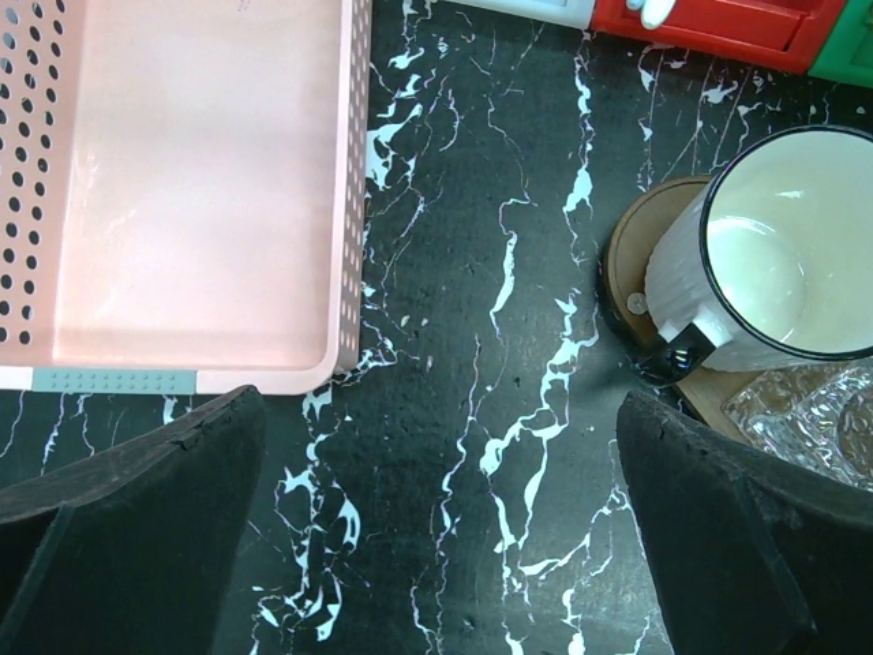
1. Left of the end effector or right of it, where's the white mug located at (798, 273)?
Right.
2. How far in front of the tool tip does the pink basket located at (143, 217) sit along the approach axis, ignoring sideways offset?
Approx. 205 mm.
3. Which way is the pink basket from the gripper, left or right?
Left.
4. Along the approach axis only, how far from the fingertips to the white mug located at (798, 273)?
Approx. 130 mm.
